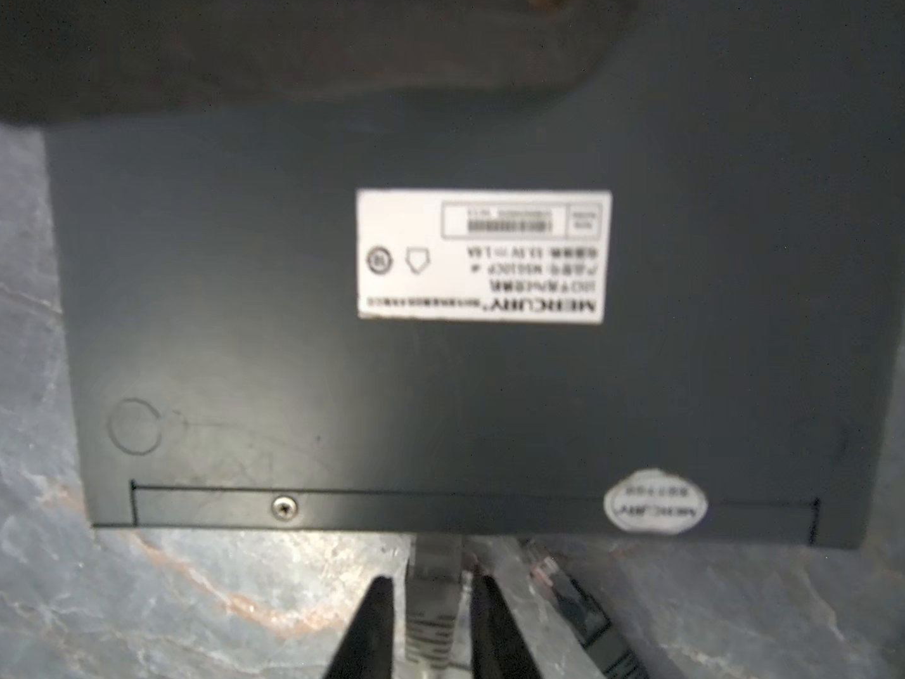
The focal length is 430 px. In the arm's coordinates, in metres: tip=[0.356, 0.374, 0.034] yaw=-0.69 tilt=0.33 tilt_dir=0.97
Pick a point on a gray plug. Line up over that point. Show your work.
Gray plug: at (435, 617)
Where the gripper would land: (426, 596)
Error right in the image ~ 0.002 m
Error up in the image ~ -0.005 m
Image right, in the arm's axes = (cos(yaw), sin(yaw)) = (cos(-0.69), sin(-0.69)) = (0.771, -0.637)
Image up, in the arm's axes = (-sin(yaw), cos(yaw)) = (0.637, 0.771)
Move = error right * image right + error up * image up = 0.002 * (0.771, -0.637) + (-0.005) * (0.637, 0.771) = (-0.002, -0.005) m
Goal = tip + move = (0.356, 0.374) + (-0.002, -0.005) = (0.354, 0.369) m
Distance to move = sqrt((-0.002)**2 + (-0.005)**2) = 0.005 m
Lined up before moving (within 0.02 m)? 0.005 < 0.02, so yes
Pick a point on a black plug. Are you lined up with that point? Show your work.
Black plug: at (574, 603)
Where the gripper would land: (426, 596)
Error right in the image ~ 0.038 m
Error up in the image ~ -0.014 m
Image right, in the arm's axes = (cos(yaw), sin(yaw)) = (cos(-0.69), sin(-0.69)) = (0.771, -0.637)
Image up, in the arm's axes = (-sin(yaw), cos(yaw)) = (0.637, 0.771)
Move = error right * image right + error up * image up = 0.038 * (0.771, -0.637) + (-0.014) * (0.637, 0.771) = (0.020, -0.035) m
Goal = tip + move = (0.356, 0.374) + (0.020, -0.035) = (0.376, 0.339) m
Distance to move = sqrt(0.020**2 + (-0.035)**2) = 0.040 m
Lined up (within 0.02 m)? 0.040 >= 0.02, so no
